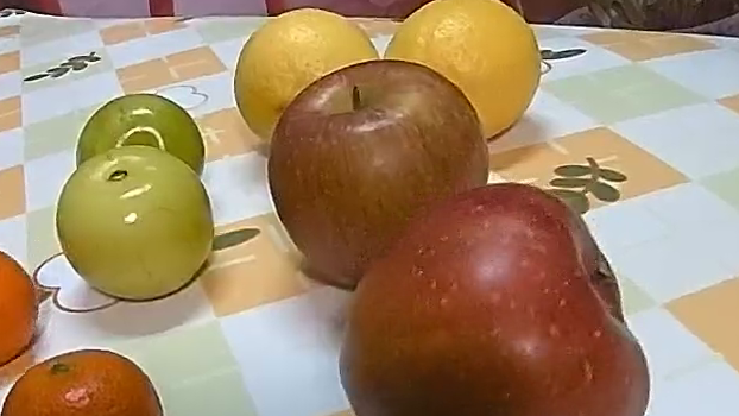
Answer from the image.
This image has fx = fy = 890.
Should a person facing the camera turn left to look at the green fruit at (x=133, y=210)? No.
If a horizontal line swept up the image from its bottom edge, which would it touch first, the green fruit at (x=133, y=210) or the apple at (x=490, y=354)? The apple.
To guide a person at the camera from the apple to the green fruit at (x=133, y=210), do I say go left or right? Left.
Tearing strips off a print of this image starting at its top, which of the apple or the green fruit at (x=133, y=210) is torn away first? The green fruit.
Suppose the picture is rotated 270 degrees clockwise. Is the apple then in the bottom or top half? Top.
